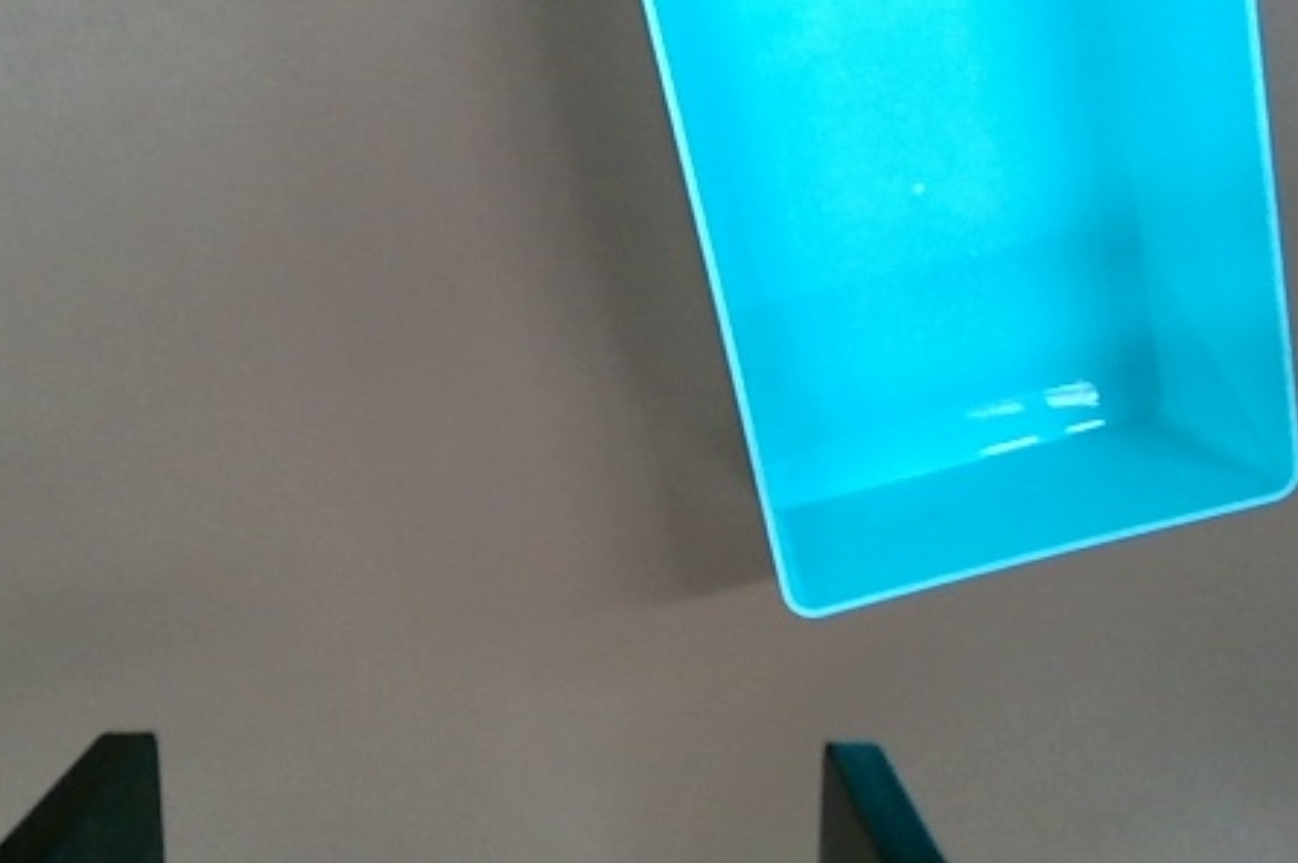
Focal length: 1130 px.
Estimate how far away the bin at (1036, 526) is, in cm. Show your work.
Physical size ≈ 25.2 cm
Edges: (704, 253), (1266, 121)
Size in the image = √((1266 − 704)² + (253 − 121)²) = 577 px
Depth = focal length × physical size ÷ size in the image = 1130 × 25.2 ÷ 577 = 49.4 cm
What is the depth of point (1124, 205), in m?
0.57
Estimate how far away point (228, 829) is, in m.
0.65
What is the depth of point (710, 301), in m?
0.58
